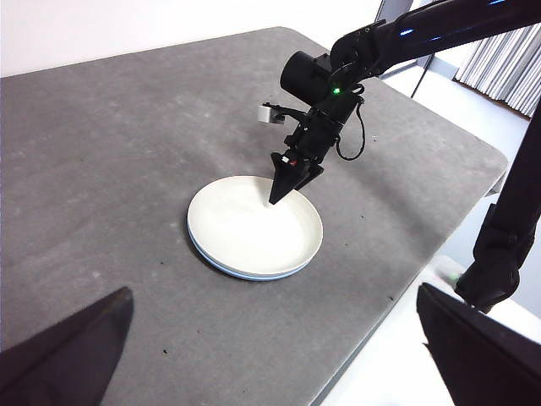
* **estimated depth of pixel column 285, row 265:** 21.7 inches
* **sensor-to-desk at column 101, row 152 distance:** 25.3 inches
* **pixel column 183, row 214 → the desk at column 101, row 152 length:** 7.5 inches
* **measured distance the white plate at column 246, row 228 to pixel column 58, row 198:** 10.8 inches
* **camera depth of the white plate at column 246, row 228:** 23.0 inches
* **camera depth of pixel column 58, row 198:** 21.9 inches
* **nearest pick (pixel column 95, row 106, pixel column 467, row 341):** pixel column 467, row 341
